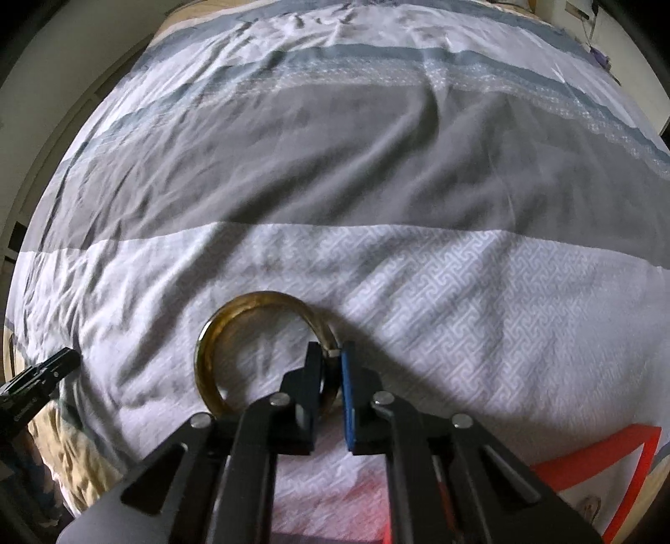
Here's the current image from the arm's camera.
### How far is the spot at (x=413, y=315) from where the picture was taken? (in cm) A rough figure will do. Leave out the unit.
12

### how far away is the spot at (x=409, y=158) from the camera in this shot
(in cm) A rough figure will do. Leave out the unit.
14

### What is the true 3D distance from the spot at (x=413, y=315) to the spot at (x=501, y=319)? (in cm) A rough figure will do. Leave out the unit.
5

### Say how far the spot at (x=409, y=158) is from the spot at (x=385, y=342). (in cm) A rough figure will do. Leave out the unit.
11

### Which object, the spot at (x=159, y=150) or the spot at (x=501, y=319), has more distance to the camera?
spot at (x=159, y=150)

